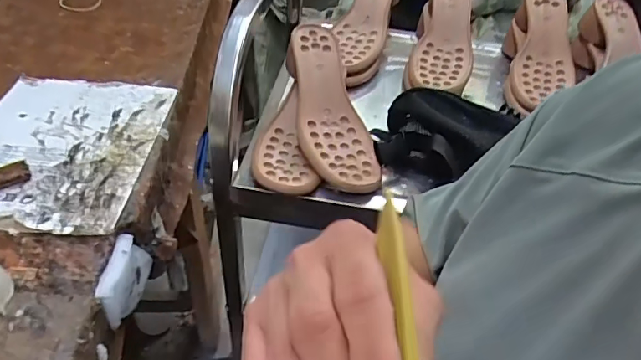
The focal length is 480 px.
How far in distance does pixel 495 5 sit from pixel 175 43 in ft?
4.338

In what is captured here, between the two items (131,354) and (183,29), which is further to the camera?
(131,354)

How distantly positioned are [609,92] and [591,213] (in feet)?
0.245

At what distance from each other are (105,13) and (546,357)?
3.106 ft

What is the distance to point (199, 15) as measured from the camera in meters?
0.938

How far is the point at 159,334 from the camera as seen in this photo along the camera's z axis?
3.837 feet

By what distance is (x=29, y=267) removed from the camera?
0.502m

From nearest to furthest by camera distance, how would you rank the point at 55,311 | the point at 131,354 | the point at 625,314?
the point at 625,314 < the point at 55,311 < the point at 131,354

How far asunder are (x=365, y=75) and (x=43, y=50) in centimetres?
53.1

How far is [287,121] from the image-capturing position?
2.031 ft

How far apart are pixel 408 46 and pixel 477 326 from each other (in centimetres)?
65.2

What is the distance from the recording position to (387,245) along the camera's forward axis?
19.3 centimetres

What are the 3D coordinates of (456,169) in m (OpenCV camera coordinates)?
(0.159, -0.012, 0.566)

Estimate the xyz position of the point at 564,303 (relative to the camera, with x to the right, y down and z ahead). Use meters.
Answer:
(0.130, 0.066, 0.258)

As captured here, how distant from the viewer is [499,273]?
11.92 inches

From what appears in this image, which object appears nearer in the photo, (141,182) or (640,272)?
(640,272)

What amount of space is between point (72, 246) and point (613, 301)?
0.498 m

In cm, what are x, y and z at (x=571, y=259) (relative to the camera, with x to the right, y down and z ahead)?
(13.6, 4.3, 26.3)

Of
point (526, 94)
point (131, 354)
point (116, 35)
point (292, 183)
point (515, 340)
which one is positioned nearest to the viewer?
point (515, 340)

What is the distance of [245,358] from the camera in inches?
7.91

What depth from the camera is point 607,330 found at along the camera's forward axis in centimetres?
23.3

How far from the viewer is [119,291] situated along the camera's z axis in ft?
1.657

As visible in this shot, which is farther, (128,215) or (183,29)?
(183,29)
